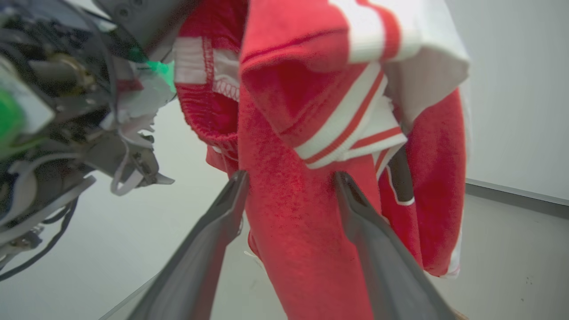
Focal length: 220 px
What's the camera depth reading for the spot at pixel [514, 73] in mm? Looks like 509 millimetres.
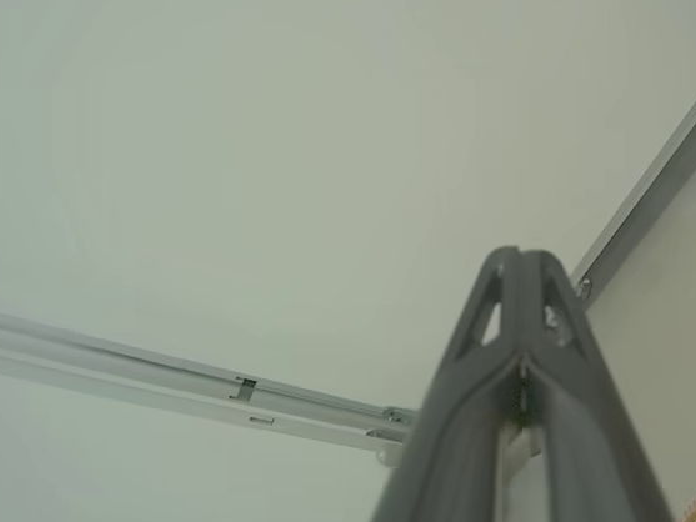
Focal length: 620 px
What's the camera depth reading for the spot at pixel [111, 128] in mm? Looks like 920 millimetres.
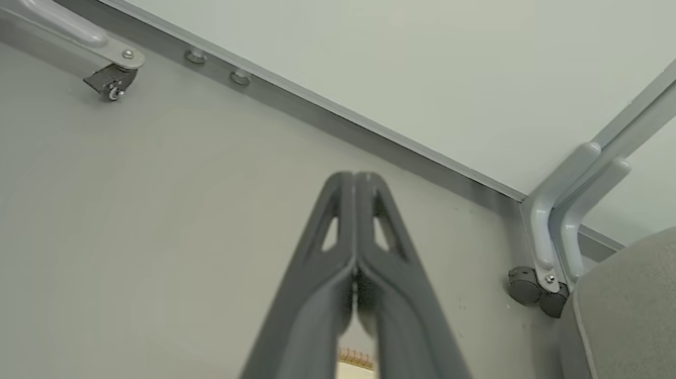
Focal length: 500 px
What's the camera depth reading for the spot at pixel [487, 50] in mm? Looks like 810 millimetres.
